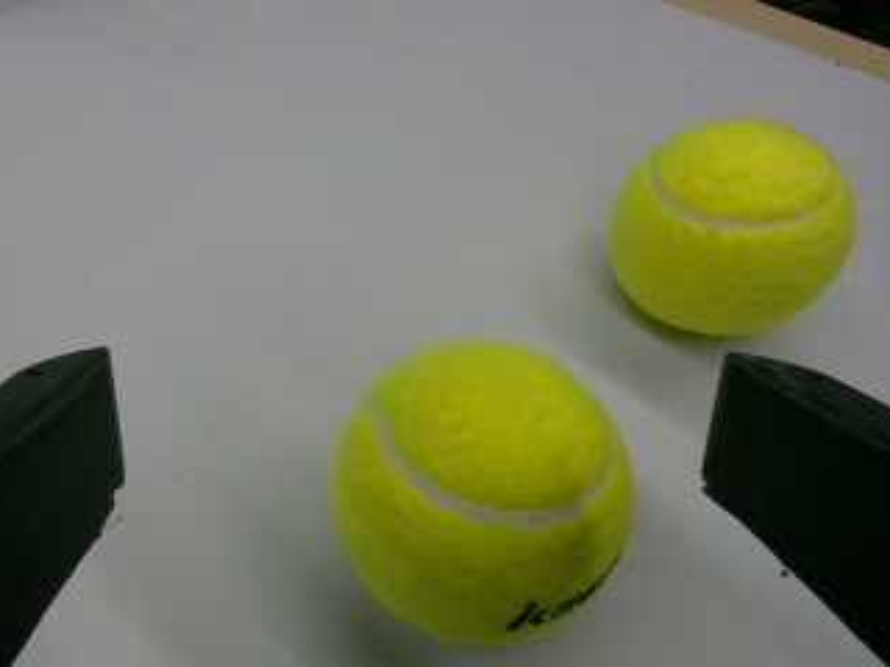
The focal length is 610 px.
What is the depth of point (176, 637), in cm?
14.9
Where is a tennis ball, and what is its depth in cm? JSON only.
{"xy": [482, 479], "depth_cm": 10.9}
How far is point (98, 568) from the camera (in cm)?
15.7
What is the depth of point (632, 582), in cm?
15.9
